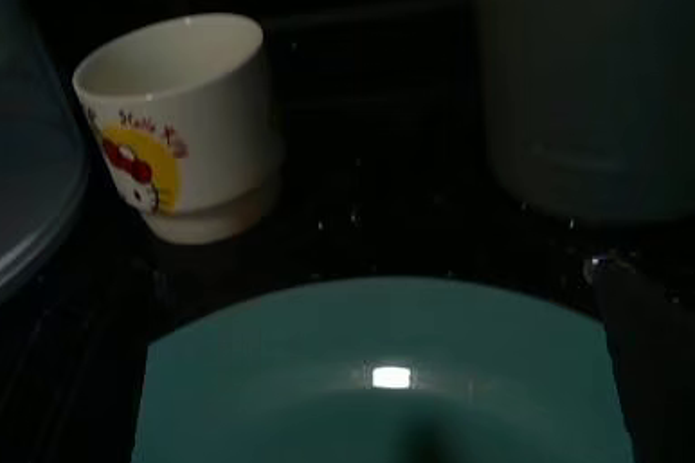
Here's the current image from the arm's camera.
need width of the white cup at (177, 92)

approximately 79 mm

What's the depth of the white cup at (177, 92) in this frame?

approximately 304 mm

